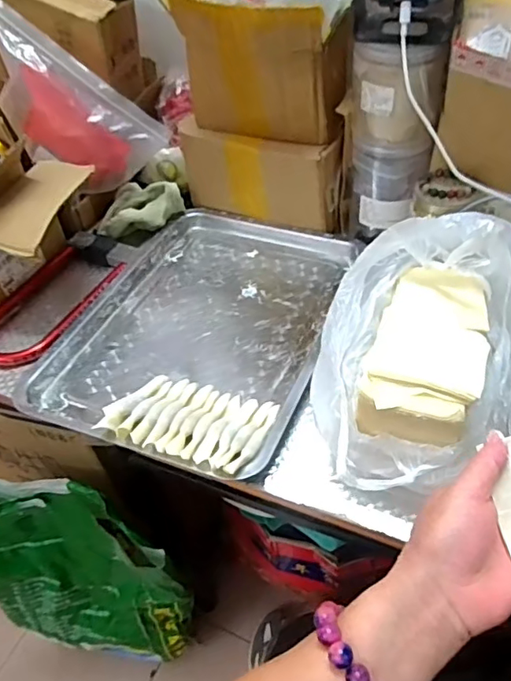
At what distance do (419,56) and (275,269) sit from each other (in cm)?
28.7

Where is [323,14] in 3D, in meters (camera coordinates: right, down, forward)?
(0.071, -0.329, 0.574)

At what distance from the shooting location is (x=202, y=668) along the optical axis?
3.496 ft

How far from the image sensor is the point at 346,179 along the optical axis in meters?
0.71

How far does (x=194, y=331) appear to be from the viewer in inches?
25.93

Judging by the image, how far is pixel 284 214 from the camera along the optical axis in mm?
749

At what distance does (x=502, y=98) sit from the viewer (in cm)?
53.0

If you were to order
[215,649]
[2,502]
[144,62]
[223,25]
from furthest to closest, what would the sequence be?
[215,649]
[144,62]
[2,502]
[223,25]

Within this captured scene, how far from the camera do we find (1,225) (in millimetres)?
632

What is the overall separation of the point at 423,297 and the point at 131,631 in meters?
0.72

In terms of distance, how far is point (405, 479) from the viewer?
0.42m

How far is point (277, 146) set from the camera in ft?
2.34

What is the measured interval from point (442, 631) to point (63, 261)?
2.125 feet

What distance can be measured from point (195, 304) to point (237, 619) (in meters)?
0.76

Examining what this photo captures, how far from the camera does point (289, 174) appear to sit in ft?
2.29

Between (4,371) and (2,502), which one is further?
(2,502)

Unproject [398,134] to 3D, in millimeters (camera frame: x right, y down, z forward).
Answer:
(164, -234, 627)

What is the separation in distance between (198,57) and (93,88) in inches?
5.41

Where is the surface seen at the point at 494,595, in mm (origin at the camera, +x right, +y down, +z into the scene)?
(134, 143, 283)

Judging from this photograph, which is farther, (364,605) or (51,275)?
(51,275)

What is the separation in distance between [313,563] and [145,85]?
2.449 ft

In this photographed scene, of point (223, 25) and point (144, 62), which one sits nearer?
point (223, 25)

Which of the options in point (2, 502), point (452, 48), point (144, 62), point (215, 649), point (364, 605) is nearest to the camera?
point (364, 605)
